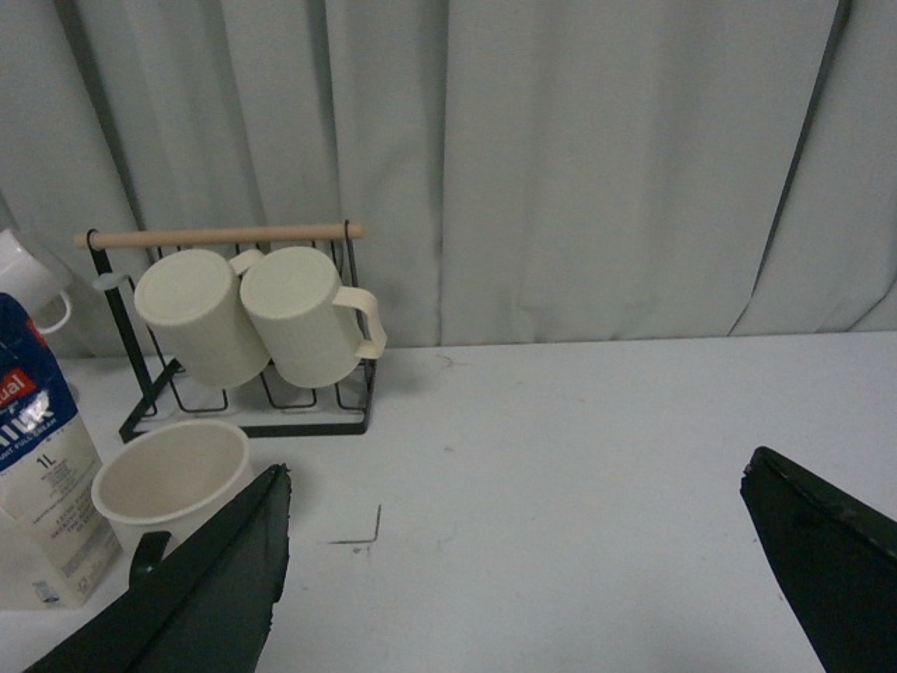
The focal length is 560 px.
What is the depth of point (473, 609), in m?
0.35
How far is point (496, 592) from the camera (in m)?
0.36
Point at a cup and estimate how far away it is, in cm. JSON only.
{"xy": [173, 484], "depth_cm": 40.1}
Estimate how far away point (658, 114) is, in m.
0.47
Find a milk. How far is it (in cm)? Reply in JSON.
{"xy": [42, 470], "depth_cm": 32.4}
